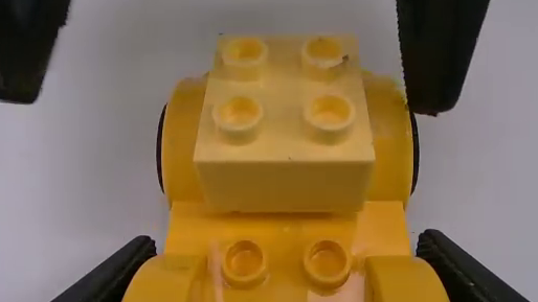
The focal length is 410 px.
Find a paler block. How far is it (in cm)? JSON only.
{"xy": [284, 183], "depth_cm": 7.8}
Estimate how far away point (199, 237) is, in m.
0.086
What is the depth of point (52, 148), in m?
0.124
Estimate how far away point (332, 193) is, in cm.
8.0
